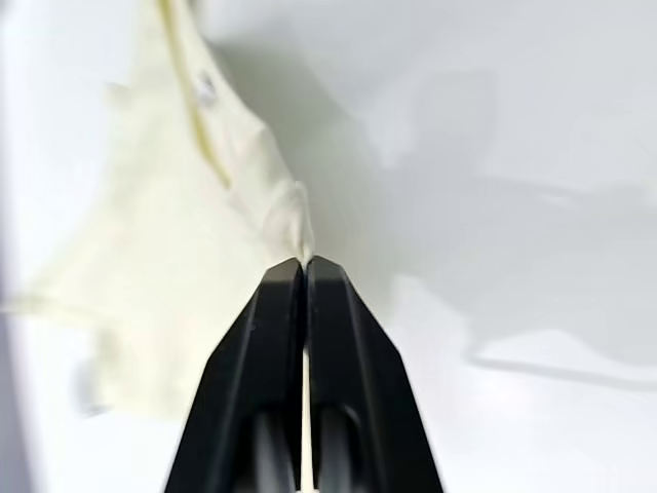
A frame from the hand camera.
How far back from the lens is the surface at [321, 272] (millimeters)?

78 mm

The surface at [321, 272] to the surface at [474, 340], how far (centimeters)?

10.1 cm

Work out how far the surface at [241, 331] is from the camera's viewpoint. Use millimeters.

64 mm

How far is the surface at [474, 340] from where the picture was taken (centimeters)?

14.3 cm

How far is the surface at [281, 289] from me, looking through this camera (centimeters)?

7.2 cm

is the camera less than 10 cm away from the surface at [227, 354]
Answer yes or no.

yes

